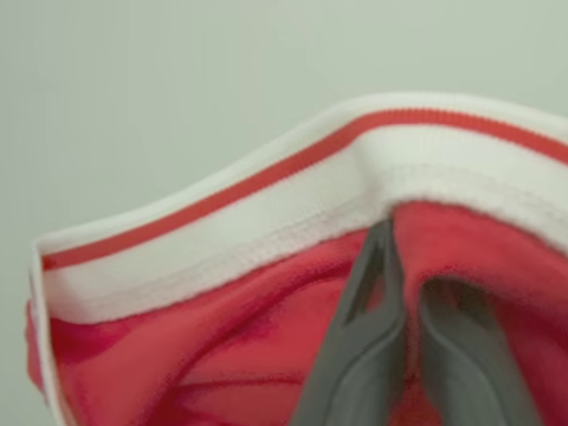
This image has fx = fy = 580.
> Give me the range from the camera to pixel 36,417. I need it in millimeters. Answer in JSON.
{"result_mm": 724}
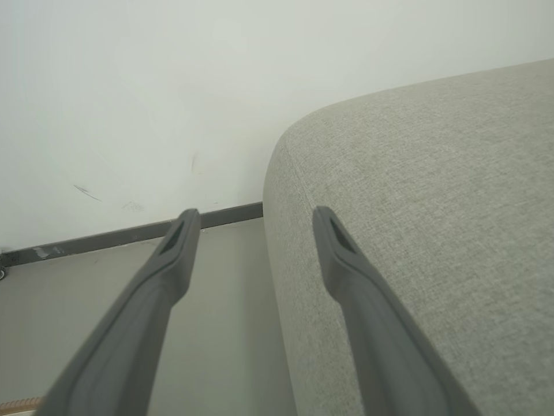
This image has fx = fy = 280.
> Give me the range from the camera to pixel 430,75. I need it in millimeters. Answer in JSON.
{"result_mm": 611}
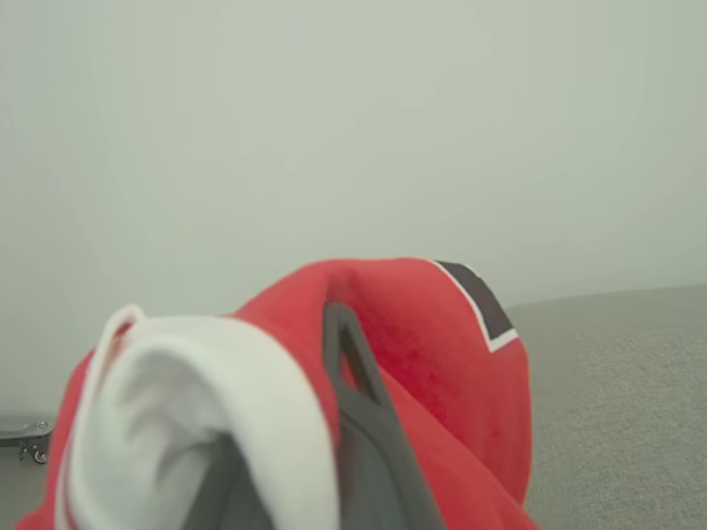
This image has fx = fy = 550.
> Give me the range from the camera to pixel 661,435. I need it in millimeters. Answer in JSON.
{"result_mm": 351}
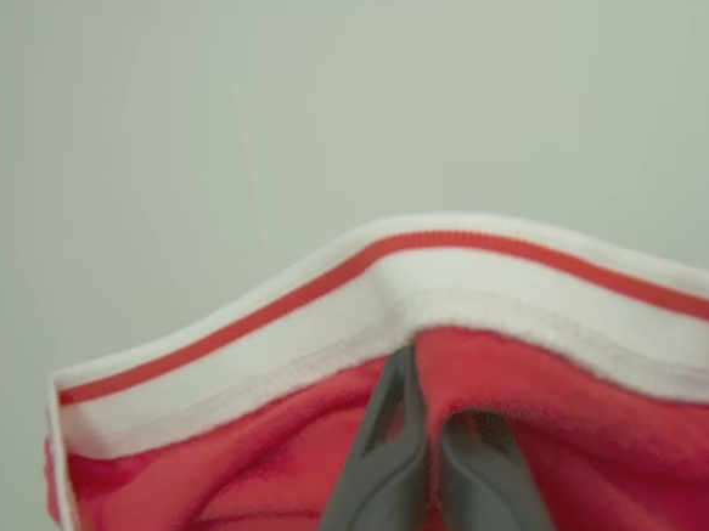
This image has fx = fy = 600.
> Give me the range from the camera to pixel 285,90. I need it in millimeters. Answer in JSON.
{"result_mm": 688}
